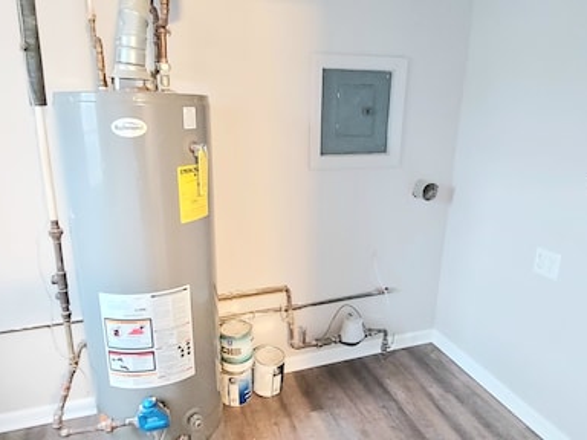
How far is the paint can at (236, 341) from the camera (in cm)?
194.3
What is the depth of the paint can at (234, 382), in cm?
196.6
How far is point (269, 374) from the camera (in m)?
2.043
